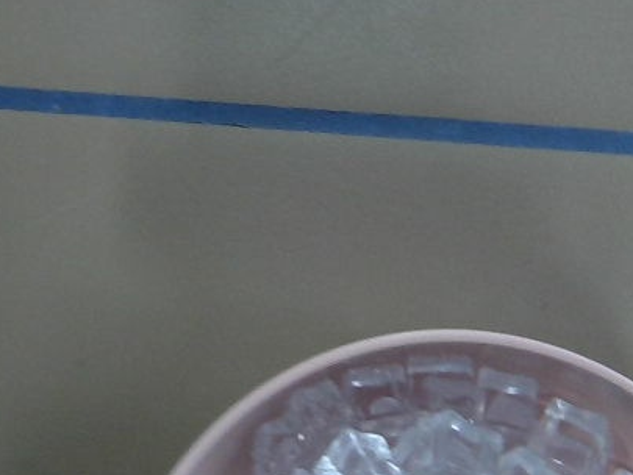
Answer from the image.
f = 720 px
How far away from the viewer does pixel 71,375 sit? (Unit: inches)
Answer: Approximately 12.1 in.
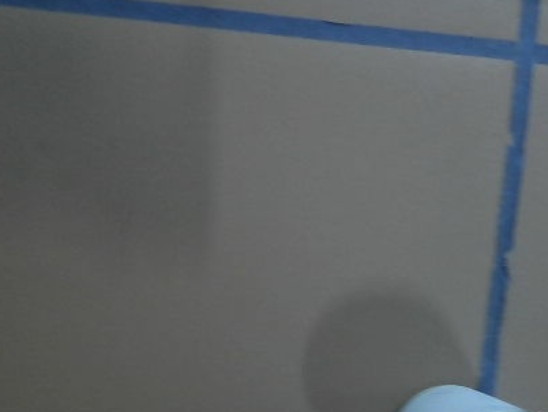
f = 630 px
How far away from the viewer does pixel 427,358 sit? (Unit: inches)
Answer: Approximately 12.2 in.
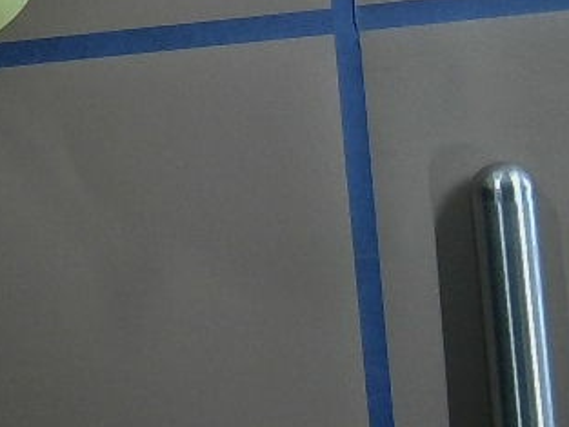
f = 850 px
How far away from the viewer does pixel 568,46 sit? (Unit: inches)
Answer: Approximately 12.9 in.
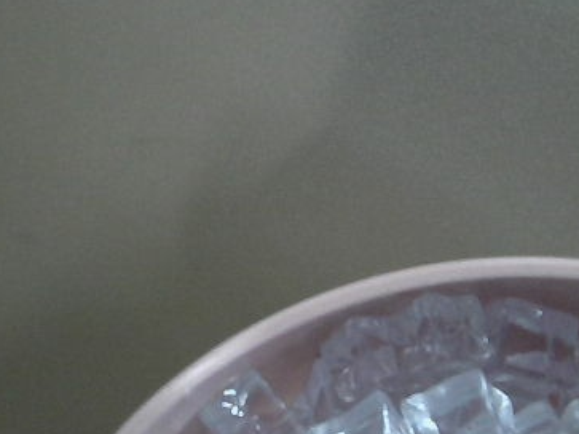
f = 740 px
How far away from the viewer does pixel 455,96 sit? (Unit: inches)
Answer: Approximately 8.9 in.
